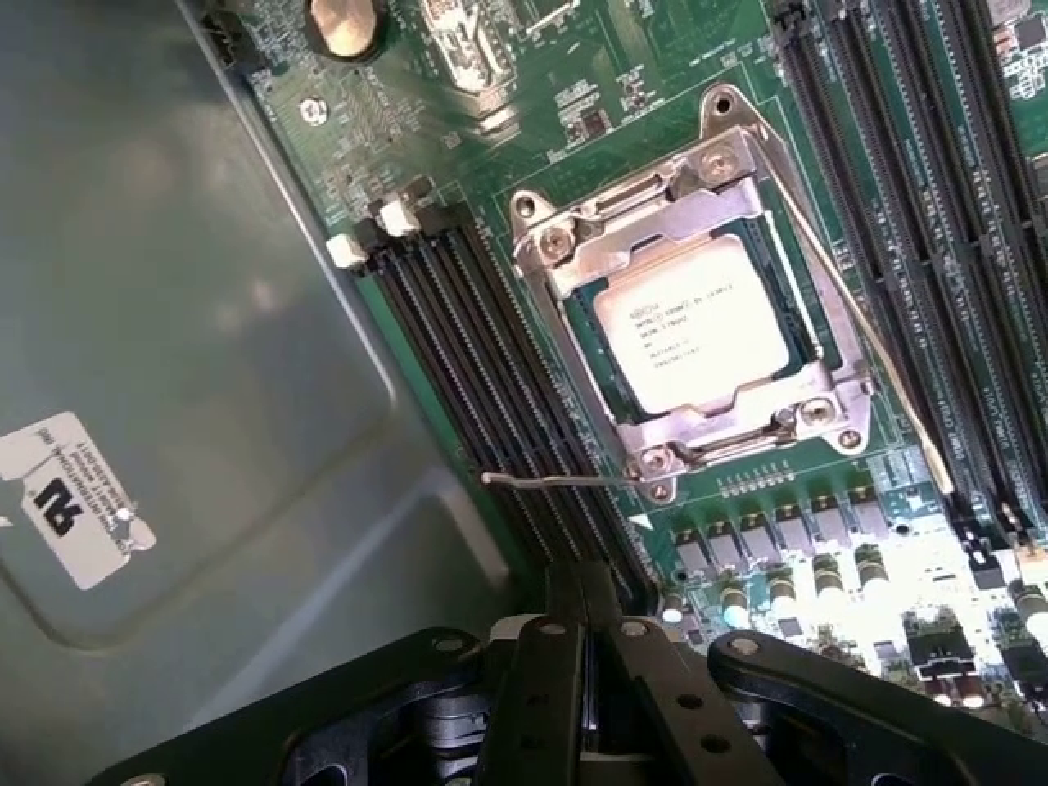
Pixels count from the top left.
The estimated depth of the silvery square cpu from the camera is 0.170 m.
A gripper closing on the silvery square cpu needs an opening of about 0.042 m.
